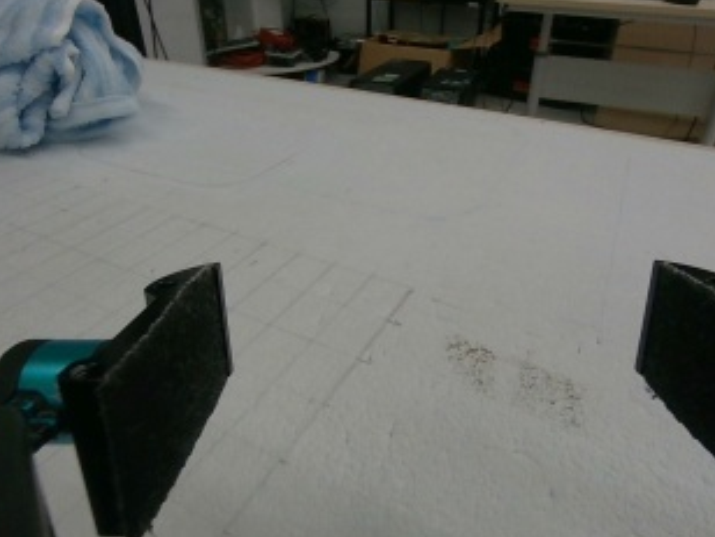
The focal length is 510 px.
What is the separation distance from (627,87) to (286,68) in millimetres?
1331

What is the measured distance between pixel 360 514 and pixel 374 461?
1.6 cm

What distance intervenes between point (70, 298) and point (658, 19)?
54.91 inches

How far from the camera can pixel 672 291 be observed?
8.6cm

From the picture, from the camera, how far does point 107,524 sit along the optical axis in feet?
0.208

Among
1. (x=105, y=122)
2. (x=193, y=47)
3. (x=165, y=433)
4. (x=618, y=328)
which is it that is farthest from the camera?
(x=193, y=47)

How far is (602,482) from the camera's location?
0.138 m

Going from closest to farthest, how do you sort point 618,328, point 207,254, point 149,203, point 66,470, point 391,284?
point 66,470
point 618,328
point 391,284
point 207,254
point 149,203

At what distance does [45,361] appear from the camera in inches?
2.68

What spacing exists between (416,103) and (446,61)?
7.236 ft

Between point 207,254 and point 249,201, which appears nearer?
point 207,254

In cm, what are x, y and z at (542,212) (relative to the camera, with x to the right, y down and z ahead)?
(10.1, -3.1, 27.2)

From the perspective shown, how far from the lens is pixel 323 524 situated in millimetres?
131

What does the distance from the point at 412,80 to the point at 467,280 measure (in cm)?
168.8

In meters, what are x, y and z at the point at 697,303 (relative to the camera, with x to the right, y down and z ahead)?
(0.056, 0.006, 0.080)

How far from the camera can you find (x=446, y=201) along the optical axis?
28.5 cm

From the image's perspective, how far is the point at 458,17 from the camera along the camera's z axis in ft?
9.373

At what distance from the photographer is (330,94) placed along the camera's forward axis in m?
0.469

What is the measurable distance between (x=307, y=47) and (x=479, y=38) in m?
0.881

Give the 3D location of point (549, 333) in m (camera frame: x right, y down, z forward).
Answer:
(0.074, 0.025, 0.190)

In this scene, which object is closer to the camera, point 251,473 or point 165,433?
point 165,433

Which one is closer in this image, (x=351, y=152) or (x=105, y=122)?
(x=351, y=152)

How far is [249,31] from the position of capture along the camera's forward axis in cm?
254.2
